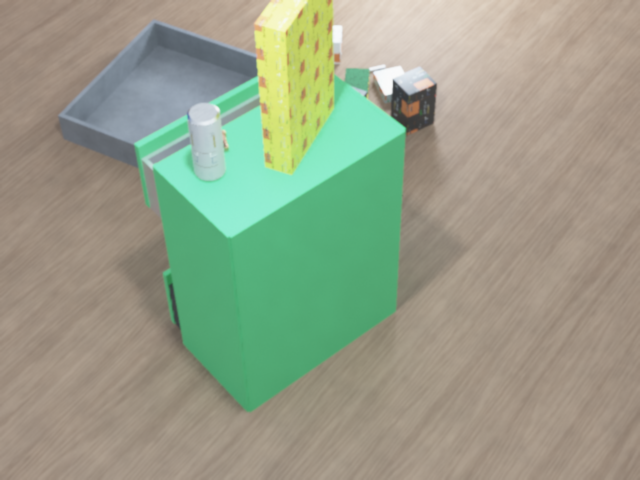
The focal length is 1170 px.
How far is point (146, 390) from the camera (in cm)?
228.8
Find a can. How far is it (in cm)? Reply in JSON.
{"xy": [206, 141], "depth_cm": 187.7}
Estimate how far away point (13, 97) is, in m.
2.863
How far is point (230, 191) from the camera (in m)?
1.934
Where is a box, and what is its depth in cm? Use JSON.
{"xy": [294, 77], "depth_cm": 182.5}
